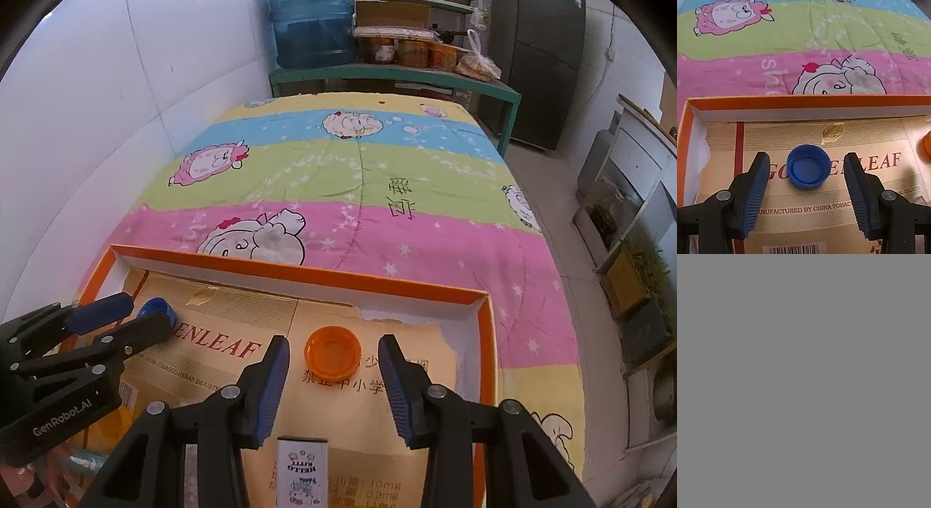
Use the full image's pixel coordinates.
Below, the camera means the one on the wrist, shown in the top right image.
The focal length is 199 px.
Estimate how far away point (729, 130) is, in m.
0.151
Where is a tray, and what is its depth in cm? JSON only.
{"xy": [831, 101], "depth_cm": 15.0}
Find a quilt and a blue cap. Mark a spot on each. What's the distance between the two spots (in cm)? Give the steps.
Quilt: pixel (780, 36), depth ≈ 23.1 cm
Blue cap: pixel (808, 171), depth ≈ 13.5 cm
Difference across the image ≈ 13.4 cm
Depth difference = 23.1 - 13.5 = 9.6 cm
Total distance = √(difference across the image² + depth difference²) = √(13.4² + 9.6²) = 16.5 cm
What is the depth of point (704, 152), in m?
0.138
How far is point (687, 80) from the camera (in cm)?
17.5
